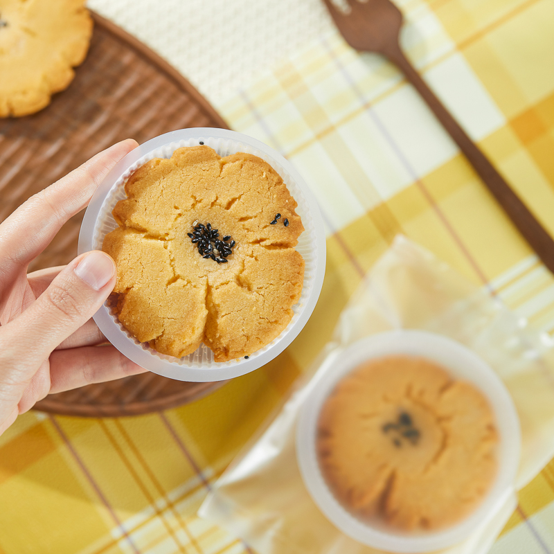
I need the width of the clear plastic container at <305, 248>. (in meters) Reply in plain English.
Maybe 0.086 m.
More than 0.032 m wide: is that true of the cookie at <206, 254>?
yes
